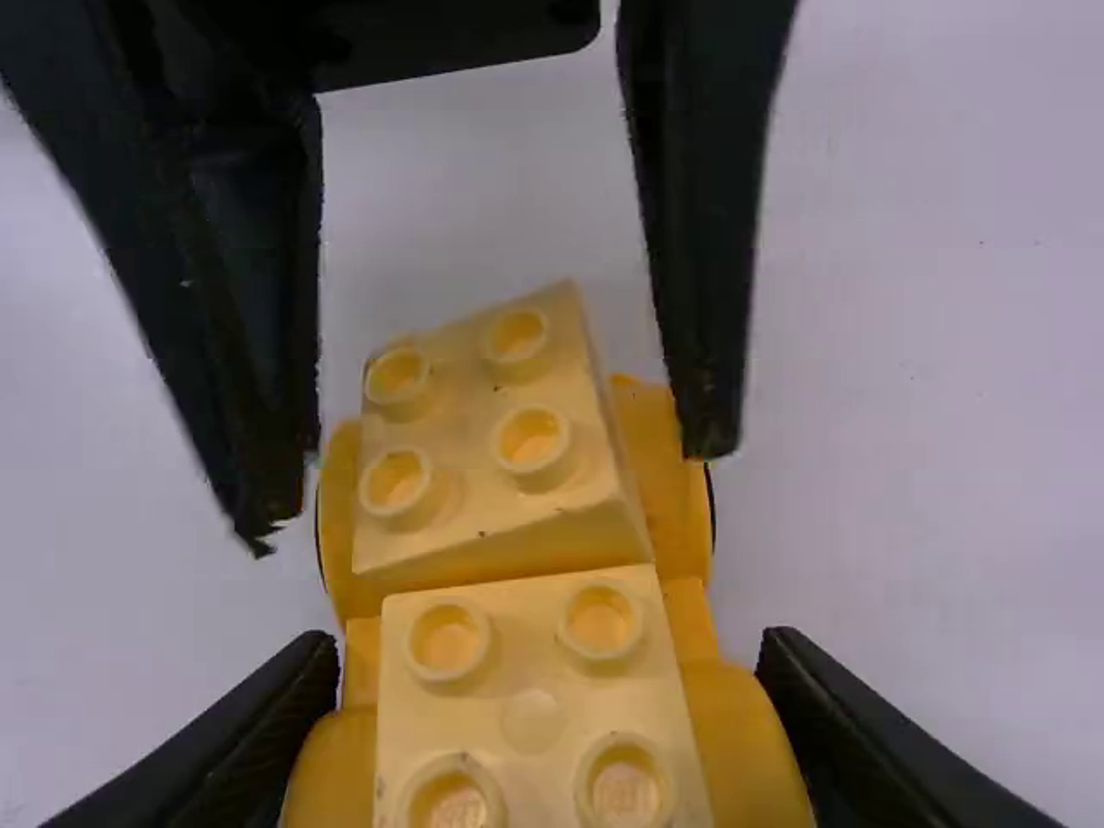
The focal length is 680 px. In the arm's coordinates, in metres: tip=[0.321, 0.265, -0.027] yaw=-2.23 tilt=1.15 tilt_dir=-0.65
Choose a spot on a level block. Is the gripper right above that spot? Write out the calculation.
Level block: at (537, 692)
Going straight down, the gripper lands at: (559, 670)
Gap right in the picture: about -0.001 m
Gap up in the picture: about -0.011 m
Picture right, in the arm's axes = (cos(yaw), sin(yaw)) = (cos(-2.23), sin(-2.23)) = (-0.612, -0.790)
Picture up, in the arm's axes = (-sin(yaw), cos(yaw)) = (0.790, -0.612)
Move = gap right * picture right + gap up * picture up = -0.001 * (-0.612, -0.790) + (-0.011) * (0.790, -0.612) = (-0.008, 0.008) m
New position = tip + move = (0.321, 0.265) + (-0.008, 0.008) = (0.313, 0.273) m
Length of the move = sqrt((-0.008)^2 + 0.008^2) = 0.011 m
Lined up (within 0.02 m)? 0.011 < 0.02, so yes
